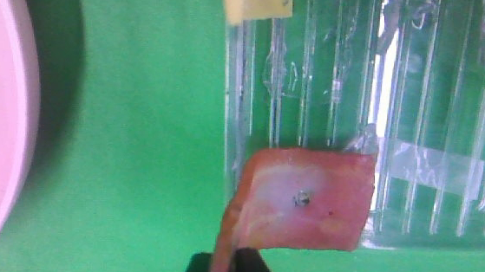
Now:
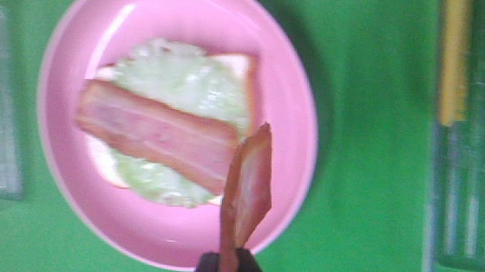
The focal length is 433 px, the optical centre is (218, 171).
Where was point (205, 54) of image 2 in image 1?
out of view
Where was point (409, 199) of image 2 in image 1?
[212, 151]
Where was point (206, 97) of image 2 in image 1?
out of view
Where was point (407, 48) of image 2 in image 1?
out of view
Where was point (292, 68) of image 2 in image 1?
out of view
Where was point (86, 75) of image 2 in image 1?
out of view
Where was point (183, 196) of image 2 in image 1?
out of view
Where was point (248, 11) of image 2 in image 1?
out of view
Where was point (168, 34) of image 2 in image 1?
out of view
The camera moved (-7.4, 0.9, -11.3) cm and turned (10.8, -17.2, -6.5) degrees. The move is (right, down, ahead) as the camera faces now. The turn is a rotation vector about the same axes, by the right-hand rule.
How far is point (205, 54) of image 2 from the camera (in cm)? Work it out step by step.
In image 1: out of view, so can't triangulate
Depth by eye ≈ 28.7 cm
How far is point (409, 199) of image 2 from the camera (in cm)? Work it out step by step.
In image 1: (212, 151)
Lens distortion: small
Without the rotation = (212, 151) rotated by (-10.8, 17.2, 6.5) degrees = (344, 242)
Disparity in x = 344 − 409 = -65 px
Pixels from centre = 344 − 218 = 126 px
Depth = (focal length × move right − pixels from centre × move ahead) ÷ disparity = (433 × (-7.4) − 126 × (-11.3)) ÷ (-65) = (-3204.2 − (-1423.8)) ÷ (-65) = -1780.4 ÷ (-65) = 27.4 cm
